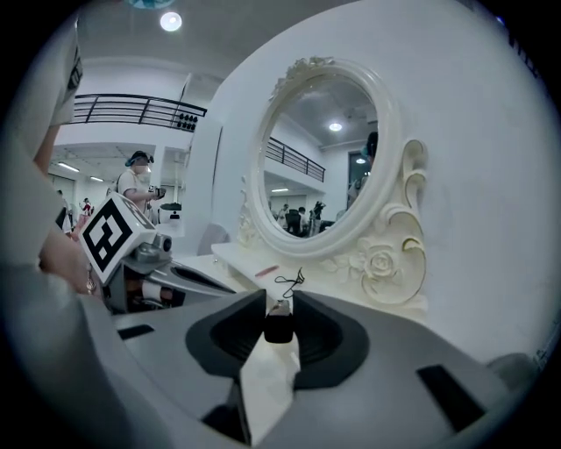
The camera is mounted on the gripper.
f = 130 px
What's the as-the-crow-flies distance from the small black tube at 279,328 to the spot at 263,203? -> 466 mm.
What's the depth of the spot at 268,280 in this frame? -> 319 mm.
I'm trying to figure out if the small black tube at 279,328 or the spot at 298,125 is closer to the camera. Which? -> The small black tube at 279,328.
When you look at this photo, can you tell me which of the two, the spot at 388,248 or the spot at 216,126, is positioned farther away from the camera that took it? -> The spot at 216,126.
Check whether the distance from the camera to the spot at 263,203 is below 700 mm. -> Yep.
